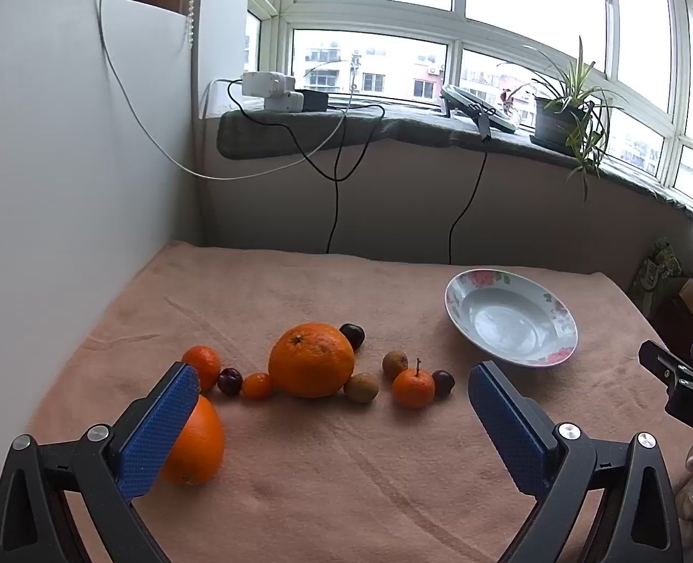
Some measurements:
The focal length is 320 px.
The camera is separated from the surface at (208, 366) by 10 inches.
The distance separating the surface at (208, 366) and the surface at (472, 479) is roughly 9 inches.
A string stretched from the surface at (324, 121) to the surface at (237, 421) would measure 19 inches.
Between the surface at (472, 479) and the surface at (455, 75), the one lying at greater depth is the surface at (455, 75).
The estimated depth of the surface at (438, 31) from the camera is 37 inches.
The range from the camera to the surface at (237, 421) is 9 inches.
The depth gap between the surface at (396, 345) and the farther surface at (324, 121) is 6 inches.
